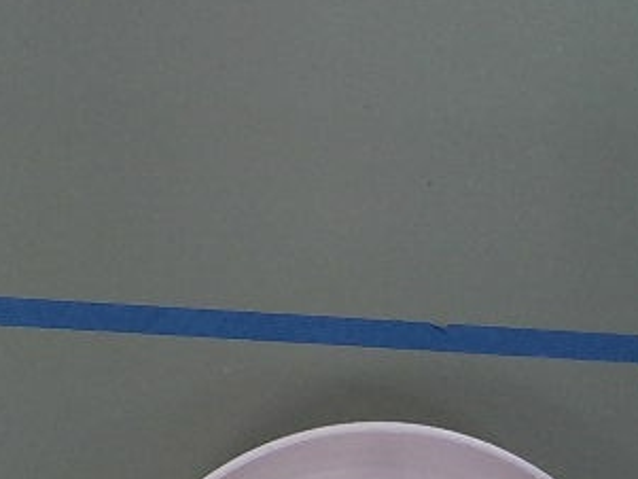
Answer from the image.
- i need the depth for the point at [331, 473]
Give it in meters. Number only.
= 0.34
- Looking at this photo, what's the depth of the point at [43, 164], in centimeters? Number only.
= 34
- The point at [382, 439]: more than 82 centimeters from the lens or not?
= No.
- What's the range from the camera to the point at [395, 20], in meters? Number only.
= 0.37
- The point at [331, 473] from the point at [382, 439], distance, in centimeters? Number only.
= 2
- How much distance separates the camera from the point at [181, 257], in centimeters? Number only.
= 35
